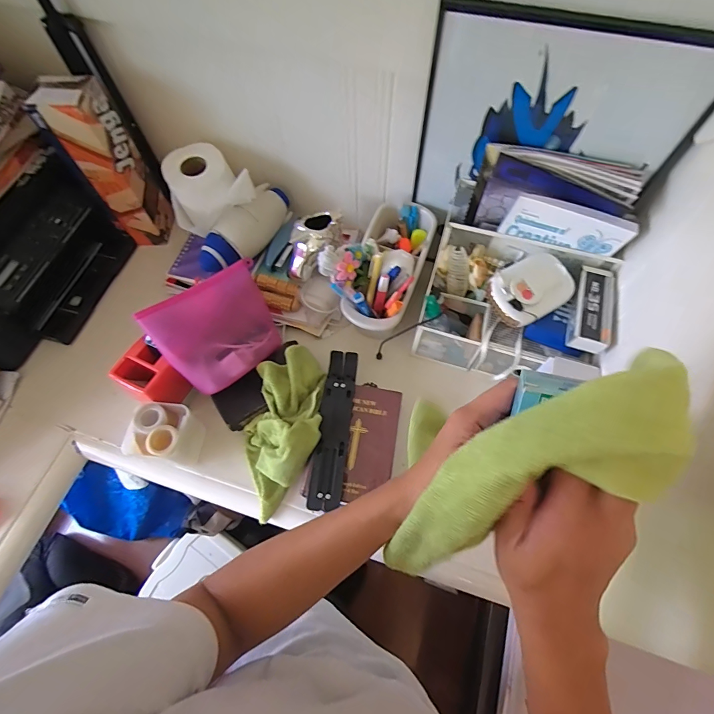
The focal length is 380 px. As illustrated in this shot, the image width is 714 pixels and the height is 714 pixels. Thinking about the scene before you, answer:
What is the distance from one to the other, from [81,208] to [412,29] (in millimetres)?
605

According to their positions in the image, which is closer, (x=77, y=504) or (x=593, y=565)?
(x=593, y=565)

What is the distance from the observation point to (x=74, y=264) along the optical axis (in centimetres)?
69.9

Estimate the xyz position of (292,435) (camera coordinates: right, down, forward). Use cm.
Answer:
(-8.7, 10.6, 51.4)

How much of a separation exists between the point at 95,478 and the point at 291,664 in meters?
0.886

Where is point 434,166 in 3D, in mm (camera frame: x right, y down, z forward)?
(114, -280, 559)

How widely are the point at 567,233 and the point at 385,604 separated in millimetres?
1114

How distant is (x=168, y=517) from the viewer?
1.175m

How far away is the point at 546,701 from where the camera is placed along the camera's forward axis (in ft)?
0.762

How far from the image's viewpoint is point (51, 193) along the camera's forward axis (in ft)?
2.044

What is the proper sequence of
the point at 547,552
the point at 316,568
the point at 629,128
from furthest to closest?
the point at 629,128 > the point at 316,568 > the point at 547,552

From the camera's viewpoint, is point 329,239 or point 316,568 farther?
point 329,239

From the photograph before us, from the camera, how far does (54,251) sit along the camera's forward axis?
0.641 metres

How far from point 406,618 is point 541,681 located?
1.051 meters

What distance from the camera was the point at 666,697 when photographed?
66.9 cm

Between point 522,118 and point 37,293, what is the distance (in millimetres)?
772

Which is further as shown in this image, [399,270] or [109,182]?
[109,182]

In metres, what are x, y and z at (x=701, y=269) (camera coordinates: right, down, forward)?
(0.380, -0.096, 0.420)

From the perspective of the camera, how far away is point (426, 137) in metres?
0.526

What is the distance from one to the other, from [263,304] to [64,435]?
382 mm

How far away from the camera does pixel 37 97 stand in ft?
1.736

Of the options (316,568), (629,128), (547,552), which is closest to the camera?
(547,552)

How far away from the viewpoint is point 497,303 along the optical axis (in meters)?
0.514
